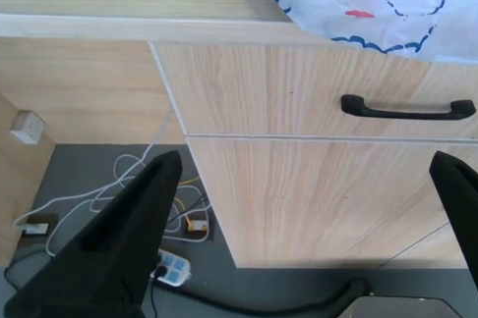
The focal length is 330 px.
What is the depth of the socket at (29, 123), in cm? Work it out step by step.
Real span ≈ 8.9 cm
Edge pixels: (21, 141), (34, 114)
Apparent span = √((34 - 21)² + (141 - 114)²) = 30 px
Depth = focal length · real span / apparent span = 330 · 8.9 / 30 = 97.9 cm
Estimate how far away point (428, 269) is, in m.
1.048
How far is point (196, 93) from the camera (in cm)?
30.1
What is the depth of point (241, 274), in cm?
100.6
